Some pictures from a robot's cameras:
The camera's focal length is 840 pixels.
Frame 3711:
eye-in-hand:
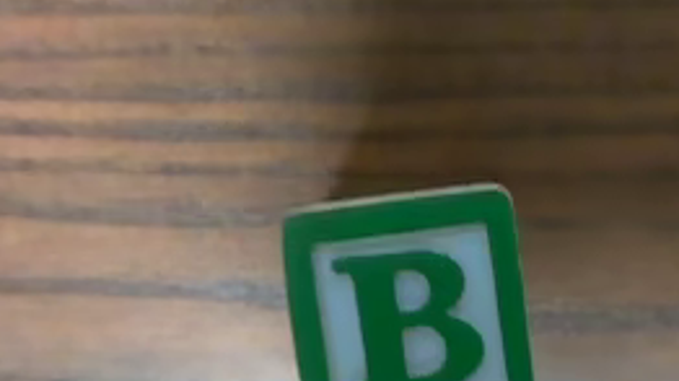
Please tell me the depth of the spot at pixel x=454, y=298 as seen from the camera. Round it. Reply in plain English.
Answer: Depth: 11 centimetres.
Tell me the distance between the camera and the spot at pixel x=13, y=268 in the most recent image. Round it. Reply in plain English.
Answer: 15 centimetres or so.
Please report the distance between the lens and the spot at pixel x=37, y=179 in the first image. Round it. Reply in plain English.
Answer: Around 15 centimetres.
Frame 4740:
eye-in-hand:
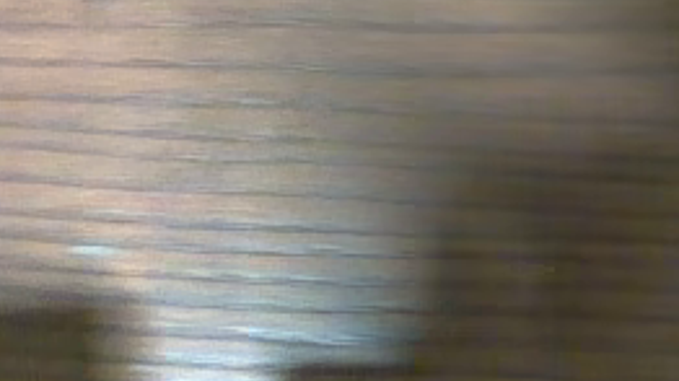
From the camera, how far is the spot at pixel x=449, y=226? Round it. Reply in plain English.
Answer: I'd say 11 centimetres.
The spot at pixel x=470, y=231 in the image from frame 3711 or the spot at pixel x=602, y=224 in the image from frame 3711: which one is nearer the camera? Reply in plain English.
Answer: The closer one is the spot at pixel x=470, y=231 in the image from frame 3711.
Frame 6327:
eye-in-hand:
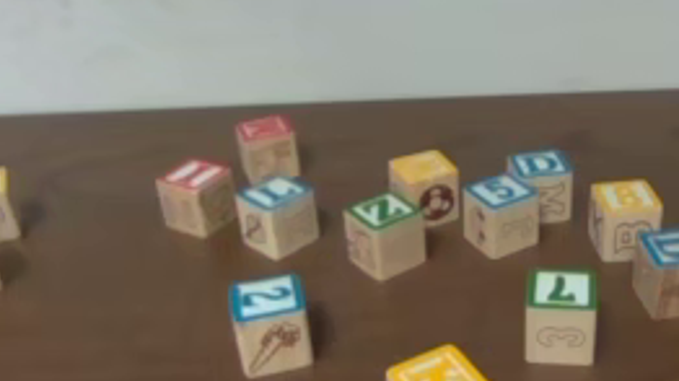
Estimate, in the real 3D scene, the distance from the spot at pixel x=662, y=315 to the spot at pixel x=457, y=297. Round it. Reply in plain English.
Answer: About 10 centimetres.
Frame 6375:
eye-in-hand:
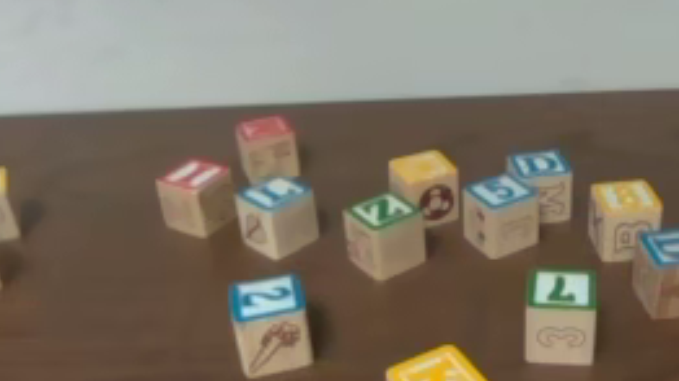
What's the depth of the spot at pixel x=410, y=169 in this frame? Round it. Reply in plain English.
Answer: Maybe 46 centimetres.
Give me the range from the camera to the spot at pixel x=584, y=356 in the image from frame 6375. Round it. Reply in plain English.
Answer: 35 centimetres, roughly.
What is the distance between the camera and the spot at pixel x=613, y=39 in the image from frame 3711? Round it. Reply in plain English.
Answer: I'd say 13 centimetres.
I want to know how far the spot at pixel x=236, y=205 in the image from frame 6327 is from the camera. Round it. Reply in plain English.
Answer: 45 centimetres.
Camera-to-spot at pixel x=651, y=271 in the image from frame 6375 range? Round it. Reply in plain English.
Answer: I'd say 37 centimetres.
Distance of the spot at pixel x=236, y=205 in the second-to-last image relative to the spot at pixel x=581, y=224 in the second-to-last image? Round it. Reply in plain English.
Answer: ~18 centimetres
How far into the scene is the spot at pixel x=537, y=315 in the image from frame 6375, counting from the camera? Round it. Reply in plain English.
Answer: 34 centimetres or so.
